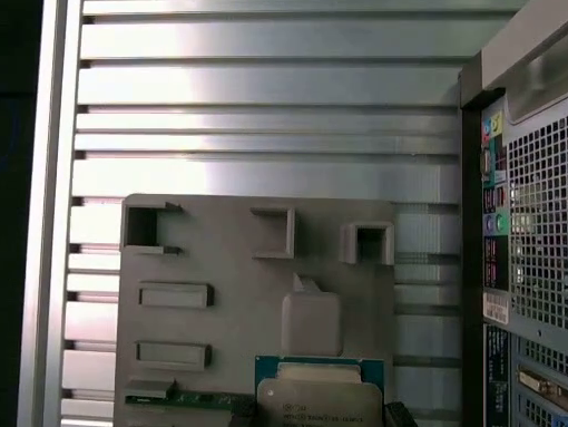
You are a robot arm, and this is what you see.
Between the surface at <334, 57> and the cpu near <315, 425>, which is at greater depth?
The surface at <334, 57>.
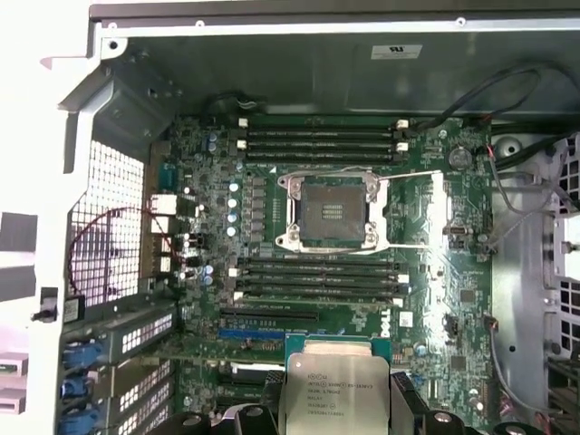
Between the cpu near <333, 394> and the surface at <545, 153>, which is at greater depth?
The surface at <545, 153>.
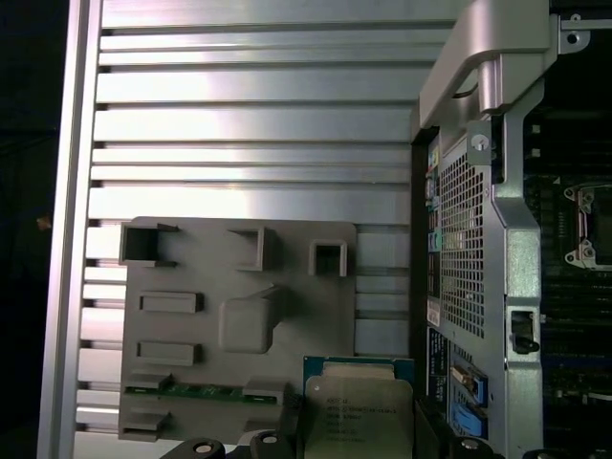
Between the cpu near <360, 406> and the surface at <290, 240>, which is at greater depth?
The surface at <290, 240>.
